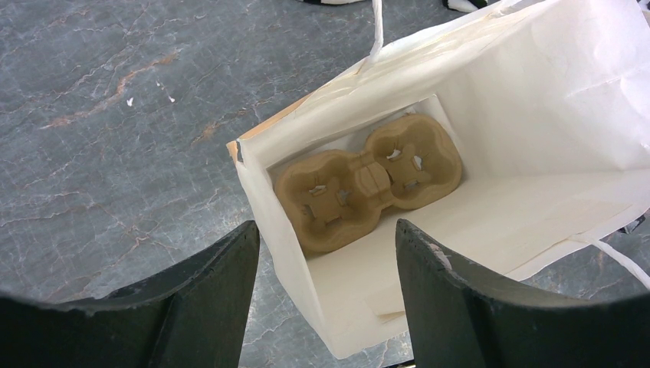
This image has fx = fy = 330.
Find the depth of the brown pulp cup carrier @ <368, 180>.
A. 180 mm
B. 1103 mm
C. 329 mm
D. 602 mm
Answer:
C
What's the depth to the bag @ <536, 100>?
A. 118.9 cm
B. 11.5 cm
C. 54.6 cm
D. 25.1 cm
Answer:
D
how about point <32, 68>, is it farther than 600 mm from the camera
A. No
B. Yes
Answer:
A
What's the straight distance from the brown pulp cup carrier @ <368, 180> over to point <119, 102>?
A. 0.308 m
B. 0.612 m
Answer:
A
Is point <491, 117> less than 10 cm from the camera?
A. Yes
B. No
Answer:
B
